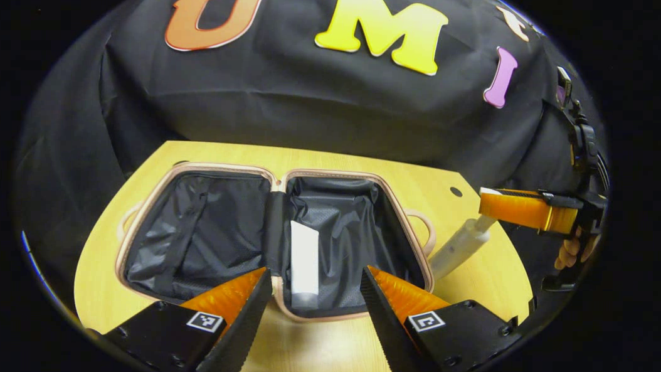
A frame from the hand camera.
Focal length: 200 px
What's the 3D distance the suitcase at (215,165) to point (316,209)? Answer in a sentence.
Measured point to point, the suitcase at (215,165) and point (316,209) are 21.8 cm apart.
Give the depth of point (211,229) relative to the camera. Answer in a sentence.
In this image, the depth of point (211,229) is roughly 24.7 cm.
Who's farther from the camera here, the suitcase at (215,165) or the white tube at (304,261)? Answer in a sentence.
Of the suitcase at (215,165) and the white tube at (304,261), the one with the larger depth is the suitcase.
